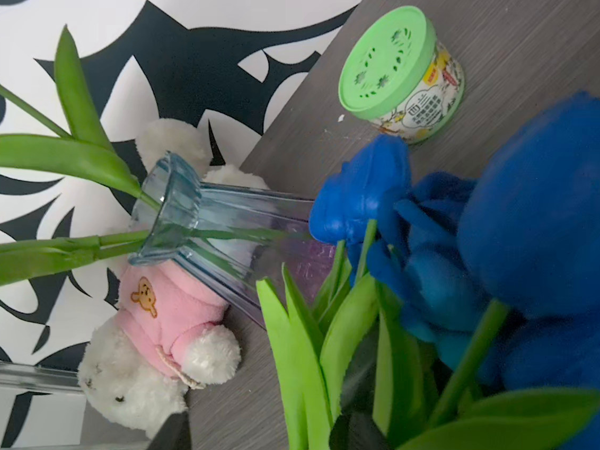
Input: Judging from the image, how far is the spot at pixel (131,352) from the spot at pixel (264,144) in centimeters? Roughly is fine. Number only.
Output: 26
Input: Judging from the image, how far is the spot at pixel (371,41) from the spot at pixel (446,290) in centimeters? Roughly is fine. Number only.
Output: 19
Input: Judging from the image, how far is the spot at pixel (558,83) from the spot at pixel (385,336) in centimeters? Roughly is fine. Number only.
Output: 16
